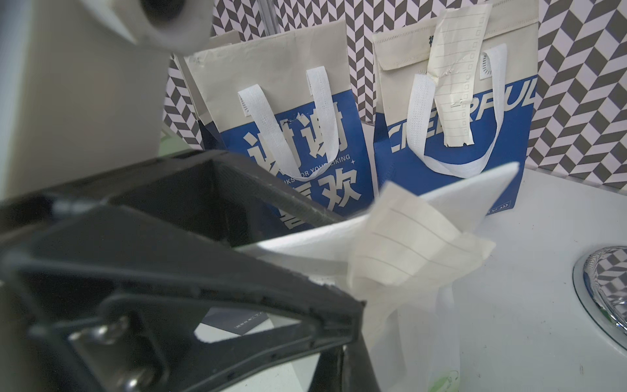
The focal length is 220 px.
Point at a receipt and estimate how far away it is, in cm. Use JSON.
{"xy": [460, 27], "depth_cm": 23.1}
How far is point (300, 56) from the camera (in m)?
0.250
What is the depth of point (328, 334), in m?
0.071
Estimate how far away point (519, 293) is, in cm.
30.2
